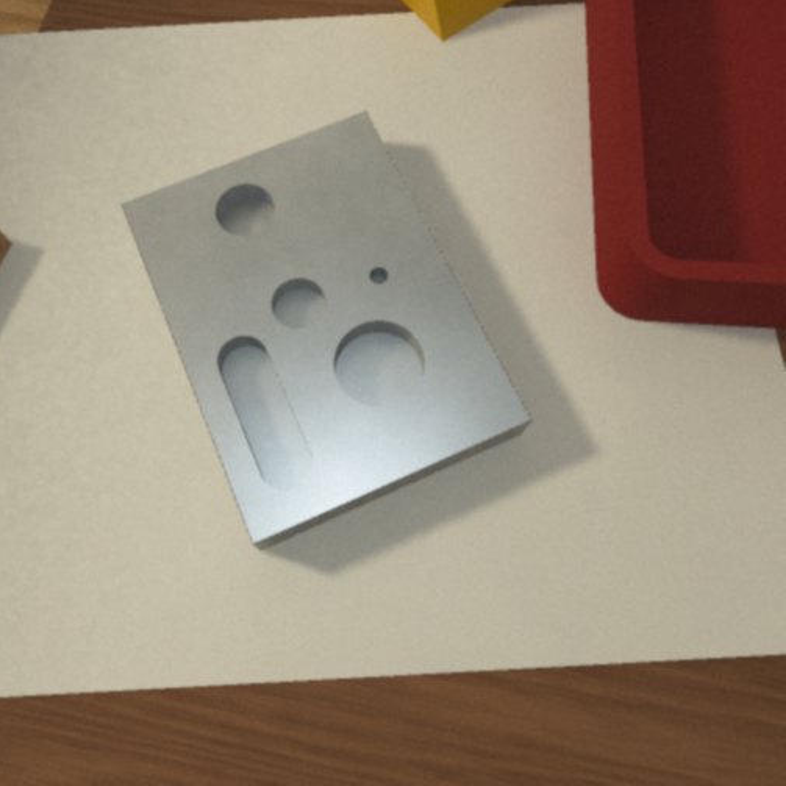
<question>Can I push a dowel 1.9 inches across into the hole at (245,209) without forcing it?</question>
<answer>no</answer>
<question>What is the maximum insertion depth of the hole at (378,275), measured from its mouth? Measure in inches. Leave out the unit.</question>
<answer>0.3</answer>
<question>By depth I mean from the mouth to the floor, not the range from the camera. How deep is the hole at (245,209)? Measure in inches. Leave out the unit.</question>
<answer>0.4</answer>
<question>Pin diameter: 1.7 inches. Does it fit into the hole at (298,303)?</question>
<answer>no</answer>
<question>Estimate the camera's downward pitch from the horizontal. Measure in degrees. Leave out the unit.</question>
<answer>73</answer>
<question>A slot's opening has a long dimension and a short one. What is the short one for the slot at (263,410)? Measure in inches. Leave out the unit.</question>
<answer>0.8</answer>
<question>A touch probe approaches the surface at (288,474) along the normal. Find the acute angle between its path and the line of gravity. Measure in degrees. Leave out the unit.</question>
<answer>0</answer>
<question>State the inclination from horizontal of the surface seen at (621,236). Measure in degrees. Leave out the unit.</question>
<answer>89</answer>
